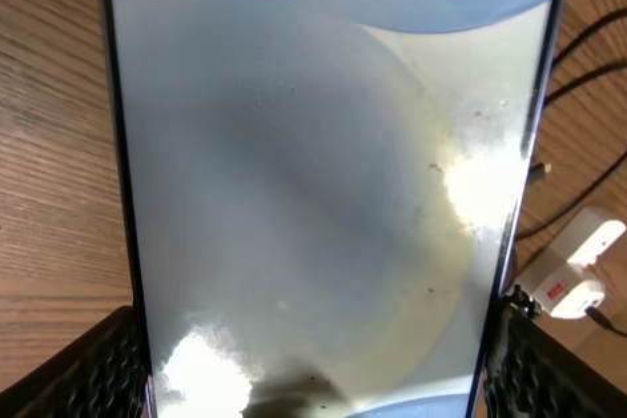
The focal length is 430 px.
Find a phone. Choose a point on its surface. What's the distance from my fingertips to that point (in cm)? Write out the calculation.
Where the fingertips would meet: at (293, 332), depth ≈ 9.5 cm
Phone: at (328, 64), depth ≈ 7.4 cm
Forward = object depth - fingertip depth = 7.4 - 9.5 = -2.1 cm
Right of the fingertips ≈ 0.6 cm
Down from the fingertips ≈ -5.3 cm
Distance = √(forward² + right² + down²) = √((-2.1)² + 0.6² + (-5.3)²) = 5.7 cm
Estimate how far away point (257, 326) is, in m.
0.093
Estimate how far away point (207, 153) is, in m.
0.079
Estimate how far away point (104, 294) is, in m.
0.247
